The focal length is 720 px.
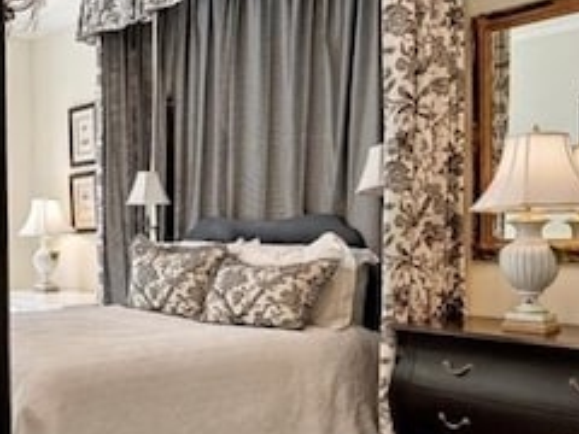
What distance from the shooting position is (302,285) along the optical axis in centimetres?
299

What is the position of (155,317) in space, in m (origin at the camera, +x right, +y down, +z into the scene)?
(-0.60, 0.45, 3.17)

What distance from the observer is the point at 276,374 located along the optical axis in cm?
263

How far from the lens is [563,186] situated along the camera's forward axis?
257 cm

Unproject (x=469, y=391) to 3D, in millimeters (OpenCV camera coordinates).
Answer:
(569, 590, 2640)

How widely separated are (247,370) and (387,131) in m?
1.07

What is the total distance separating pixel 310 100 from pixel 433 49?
2.46 feet

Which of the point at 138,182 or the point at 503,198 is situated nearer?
the point at 503,198

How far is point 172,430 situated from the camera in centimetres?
225

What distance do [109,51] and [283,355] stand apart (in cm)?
239

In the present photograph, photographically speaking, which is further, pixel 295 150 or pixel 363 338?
pixel 295 150

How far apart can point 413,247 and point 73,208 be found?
3141 millimetres

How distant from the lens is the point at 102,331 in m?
2.68

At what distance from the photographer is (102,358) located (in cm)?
215

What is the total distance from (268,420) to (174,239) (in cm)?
178

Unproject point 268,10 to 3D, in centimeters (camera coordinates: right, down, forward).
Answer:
(-13, -103, 376)

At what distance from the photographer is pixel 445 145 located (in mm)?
3100

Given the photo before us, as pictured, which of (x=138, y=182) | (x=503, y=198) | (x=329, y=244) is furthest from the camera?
(x=138, y=182)

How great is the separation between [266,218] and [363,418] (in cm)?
117

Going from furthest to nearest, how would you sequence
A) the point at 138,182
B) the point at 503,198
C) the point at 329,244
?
the point at 138,182, the point at 329,244, the point at 503,198

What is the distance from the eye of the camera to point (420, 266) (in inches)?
118

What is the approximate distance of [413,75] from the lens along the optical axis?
2959 millimetres

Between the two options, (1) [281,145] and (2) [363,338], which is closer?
(2) [363,338]
